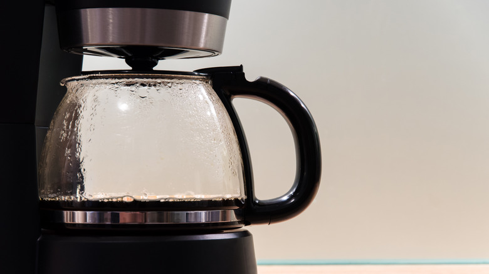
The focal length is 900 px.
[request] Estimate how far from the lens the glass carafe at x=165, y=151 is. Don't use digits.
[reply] Sixty-two centimetres
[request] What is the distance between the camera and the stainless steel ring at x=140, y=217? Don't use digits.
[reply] Sixty centimetres
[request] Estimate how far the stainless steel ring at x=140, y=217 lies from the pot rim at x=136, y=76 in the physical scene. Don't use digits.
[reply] Ten centimetres
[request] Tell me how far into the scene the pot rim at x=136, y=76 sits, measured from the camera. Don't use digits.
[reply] Sixty-three centimetres
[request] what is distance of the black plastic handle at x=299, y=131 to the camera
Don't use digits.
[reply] Sixty-six centimetres
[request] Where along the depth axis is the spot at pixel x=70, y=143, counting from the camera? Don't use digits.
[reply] Sixty-three centimetres
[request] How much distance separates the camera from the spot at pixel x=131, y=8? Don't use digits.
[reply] Sixty-one centimetres
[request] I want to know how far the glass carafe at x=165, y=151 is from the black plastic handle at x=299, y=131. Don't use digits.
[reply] Eleven centimetres
